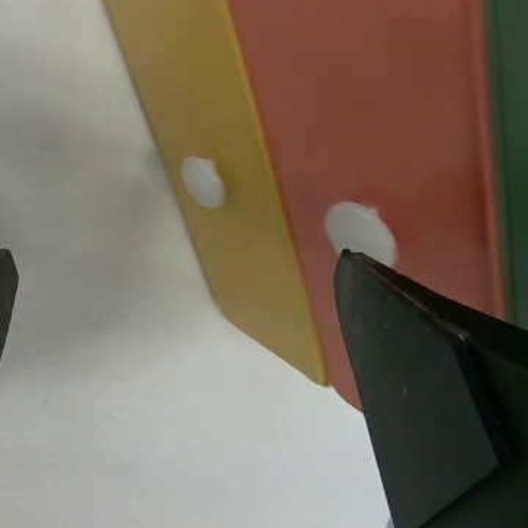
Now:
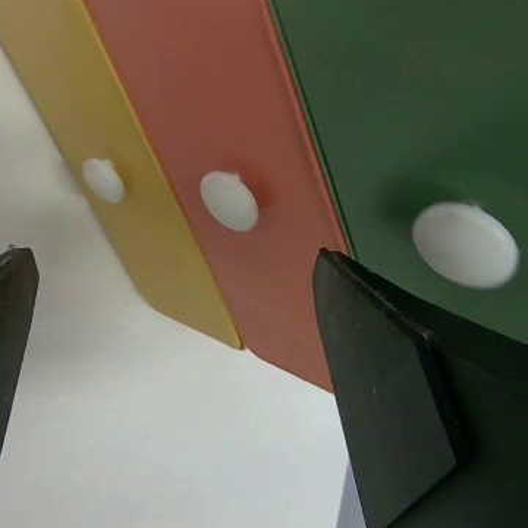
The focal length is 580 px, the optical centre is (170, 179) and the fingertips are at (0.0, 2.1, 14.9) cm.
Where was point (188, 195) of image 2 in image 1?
[304, 219]
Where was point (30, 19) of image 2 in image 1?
out of view
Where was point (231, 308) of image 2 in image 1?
[323, 344]
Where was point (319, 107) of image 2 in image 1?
[520, 156]
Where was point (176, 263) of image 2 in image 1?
[269, 283]
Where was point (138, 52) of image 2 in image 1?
[280, 51]
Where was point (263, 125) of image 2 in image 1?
[431, 163]
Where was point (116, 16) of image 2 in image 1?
[261, 7]
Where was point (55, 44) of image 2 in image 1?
[174, 26]
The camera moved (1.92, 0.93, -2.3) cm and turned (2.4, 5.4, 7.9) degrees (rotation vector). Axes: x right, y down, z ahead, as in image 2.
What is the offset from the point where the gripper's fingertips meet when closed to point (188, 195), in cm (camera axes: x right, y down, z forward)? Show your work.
In image 1: (304, 219)
Lens distortion: small
Corrected for the turn = (304, 219) rotated by (-2.4, -5.4, -7.9) degrees = (254, 228)
Parallax in x = 254 − 188 = 66 px
Pixels from centre = 254 − 170 = 84 px
Depth = (focal length × move right − pixels from centre × move ahead) / parallax = (580 × 1.92 − 84 × (-2.3)) / 66 = (1113.6 − (-193.2)) / 66 = 1306.8 / 66 = 19.8 cm
Right of the camera = (x − centre x) × depth / focal length = (188 − 170) × 19.8 / 580 = 0.6 cm
Down from the camera = (y − centre y) × depth / focal length = (195 − 179) × 19.8 / 580 = 0.5 cm
Offset = (right, down, depth) − fingertips = (0.6, 0.5, 19.8) − (0.0, 2.1, 14.9) = (0.6, -1.6, 4.9) cm
Between the fingers? no
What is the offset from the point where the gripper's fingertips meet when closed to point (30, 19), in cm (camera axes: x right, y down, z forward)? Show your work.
In image 1: out of view, so can't triangulate
Depth ≈ 20.6 cm
Right of the camera = (x − centre x) × depth / focal length = (30 − 170) × 20.6 / 580 = -5.0 cm
Down from the camera = (y − centre y) × depth / focal length = (19 − 179) × 20.6 / 580 = -5.7 cm
Offset = (right, down, depth) − fingertips = (-5.0, -5.7, 20.6) − (0.0, 2.1, 14.9) = (-5.0, -7.8, 5.7) cm
Between the fingers? no
